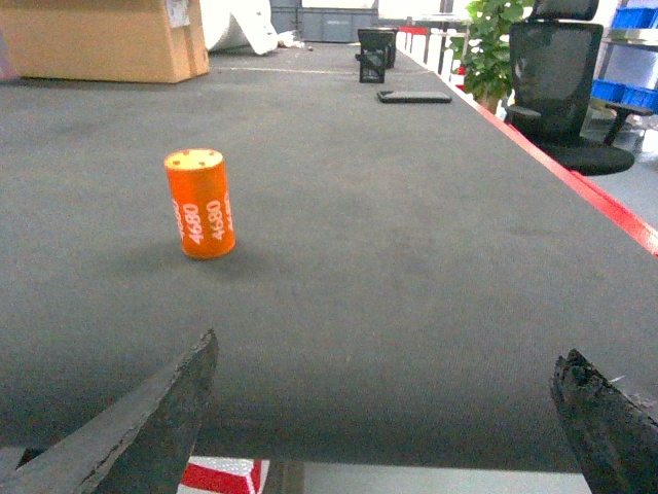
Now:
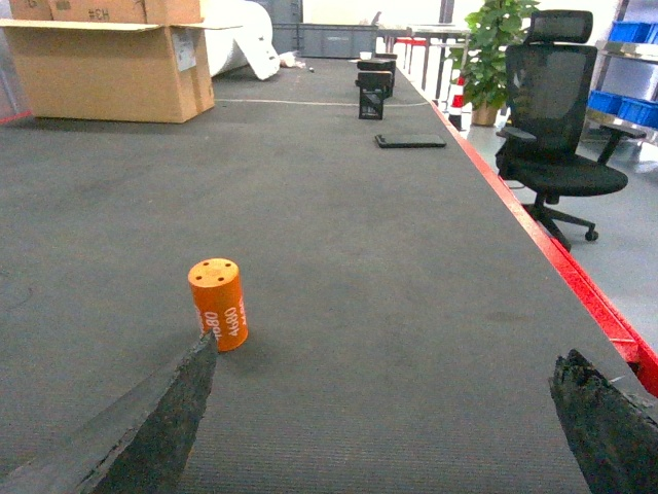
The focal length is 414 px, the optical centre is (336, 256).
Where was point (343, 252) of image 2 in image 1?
[344, 180]
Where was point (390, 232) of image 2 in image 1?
[394, 165]
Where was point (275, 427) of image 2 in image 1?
[263, 326]
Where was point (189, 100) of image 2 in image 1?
[182, 61]
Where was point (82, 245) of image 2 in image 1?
[56, 172]
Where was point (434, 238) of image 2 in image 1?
[443, 170]
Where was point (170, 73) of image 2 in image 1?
[161, 29]
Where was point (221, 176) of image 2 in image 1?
[213, 122]
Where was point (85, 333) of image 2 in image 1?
[48, 243]
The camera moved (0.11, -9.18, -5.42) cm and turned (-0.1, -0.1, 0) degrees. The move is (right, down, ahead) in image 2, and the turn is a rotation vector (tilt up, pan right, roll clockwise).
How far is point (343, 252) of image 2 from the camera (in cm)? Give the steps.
In image 1: (344, 180)
Lens distortion: small
Without the rotation = (344, 180) rotated by (0.1, 0.1, 0) degrees = (345, 179)
Disparity in y = 179 - 252 = -73 px
Pixels from centre = 179 - 256 = -77 px
Depth = (focal length * move down - pixels from centre * move ahead) / disparity = (414 * (-9.18) - (-77) * (-5.42)) / (-73) = (-3800.52 - 417.34) / (-73) = -4217.86 / (-73) = 57.8 cm
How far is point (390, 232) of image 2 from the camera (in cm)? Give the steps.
In image 1: (394, 165)
Lens distortion: small
Without the rotation = (394, 165) rotated by (0.1, 0.1, 0) degrees = (395, 164)
Disparity in y = 164 - 232 = -68 px
Pixels from centre = 164 - 256 = -92 px
Depth = (focal length * move down - pixels from centre * move ahead) / disparity = (414 * (-9.18) - (-92) * (-5.42)) / (-68) = (-3800.52 - 498.64) / (-68) = -4299.16 / (-68) = 63.2 cm
